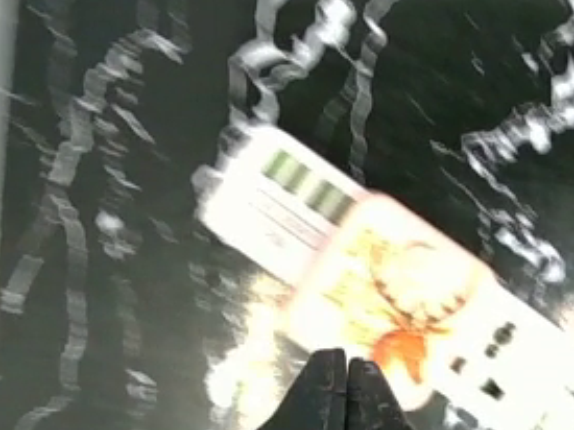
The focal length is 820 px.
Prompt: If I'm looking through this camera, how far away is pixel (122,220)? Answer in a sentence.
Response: In camera coordinates, pixel (122,220) has a depth of 0.365 meters.

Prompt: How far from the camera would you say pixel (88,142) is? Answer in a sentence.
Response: Pixel (88,142) has a depth from the camera of 0.366 meters.

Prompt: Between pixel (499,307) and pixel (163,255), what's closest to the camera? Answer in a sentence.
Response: For pixel (499,307) versus pixel (163,255), closer to the camera is pixel (499,307).

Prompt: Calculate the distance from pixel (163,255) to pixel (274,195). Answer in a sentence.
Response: Pixel (163,255) and pixel (274,195) sit about 0.067 meters from each other.

